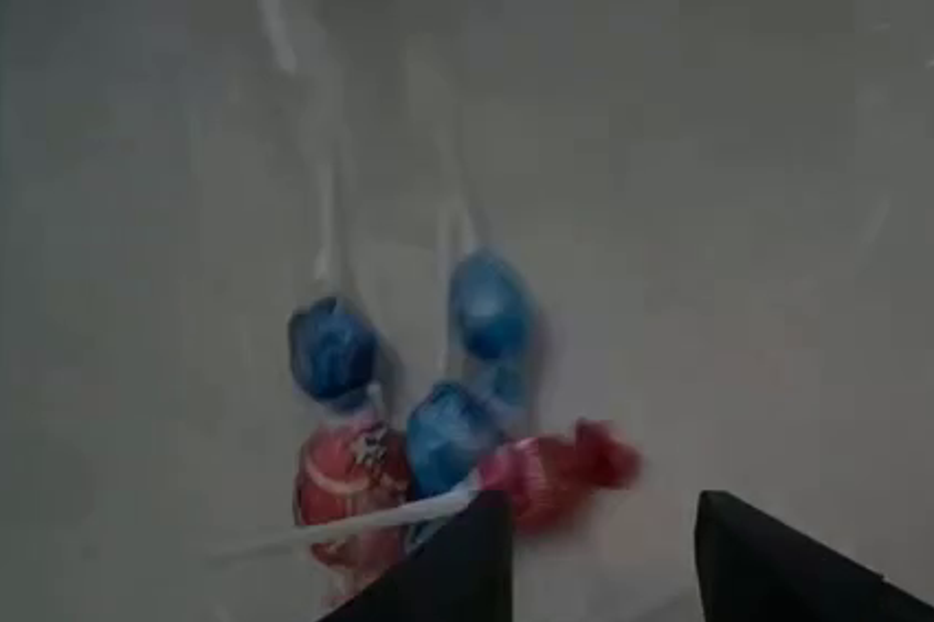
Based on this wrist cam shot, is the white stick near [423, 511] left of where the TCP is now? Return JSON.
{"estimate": true}

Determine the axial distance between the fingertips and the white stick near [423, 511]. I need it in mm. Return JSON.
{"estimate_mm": 36}

